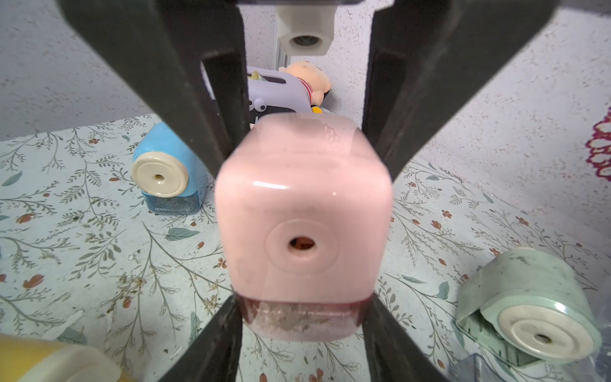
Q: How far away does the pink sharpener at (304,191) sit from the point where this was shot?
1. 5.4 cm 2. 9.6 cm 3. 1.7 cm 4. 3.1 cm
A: 1
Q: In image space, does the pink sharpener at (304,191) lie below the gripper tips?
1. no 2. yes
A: 1
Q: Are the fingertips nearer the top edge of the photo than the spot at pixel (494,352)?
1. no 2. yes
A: 2
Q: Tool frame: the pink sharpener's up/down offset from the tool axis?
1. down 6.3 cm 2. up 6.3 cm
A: 2
